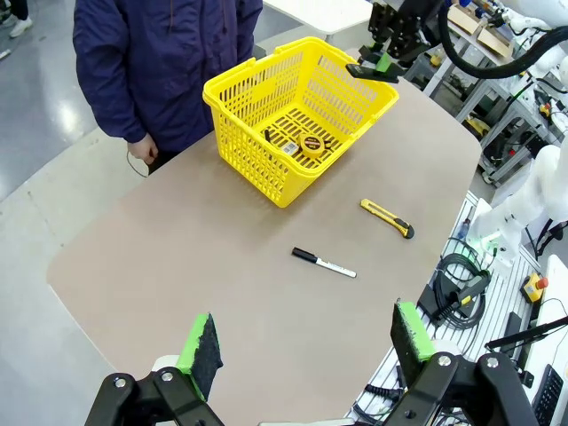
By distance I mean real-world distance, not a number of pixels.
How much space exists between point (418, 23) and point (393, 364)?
72.8cm

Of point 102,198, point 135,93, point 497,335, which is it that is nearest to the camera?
point 135,93

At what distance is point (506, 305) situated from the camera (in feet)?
2.798

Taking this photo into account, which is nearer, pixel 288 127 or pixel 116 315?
pixel 116 315

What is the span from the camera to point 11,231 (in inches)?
50.14

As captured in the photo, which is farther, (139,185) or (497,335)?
(497,335)

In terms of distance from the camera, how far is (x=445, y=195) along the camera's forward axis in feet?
2.622

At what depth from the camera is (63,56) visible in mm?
1925

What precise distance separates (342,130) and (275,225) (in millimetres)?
317

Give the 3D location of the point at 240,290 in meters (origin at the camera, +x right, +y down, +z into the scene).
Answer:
(-0.075, 0.135, 0.565)

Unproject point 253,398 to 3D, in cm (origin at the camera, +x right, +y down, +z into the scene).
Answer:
(-4.7, 30.9, 48.1)

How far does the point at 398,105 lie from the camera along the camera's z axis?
937mm

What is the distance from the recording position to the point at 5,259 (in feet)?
3.935

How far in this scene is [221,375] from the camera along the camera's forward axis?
1.601 ft

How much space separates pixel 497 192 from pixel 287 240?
7.512 feet

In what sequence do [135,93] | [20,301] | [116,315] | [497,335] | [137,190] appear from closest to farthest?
1. [116,315]
2. [137,190]
3. [135,93]
4. [497,335]
5. [20,301]

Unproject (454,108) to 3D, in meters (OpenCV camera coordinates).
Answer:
(1.631, -1.005, 2.613)

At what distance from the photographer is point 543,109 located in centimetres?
157.2

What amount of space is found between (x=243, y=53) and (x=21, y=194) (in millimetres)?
1475

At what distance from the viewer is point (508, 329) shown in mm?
794

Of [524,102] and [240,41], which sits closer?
[240,41]

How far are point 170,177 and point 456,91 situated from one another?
3.109 m

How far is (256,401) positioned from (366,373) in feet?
0.688
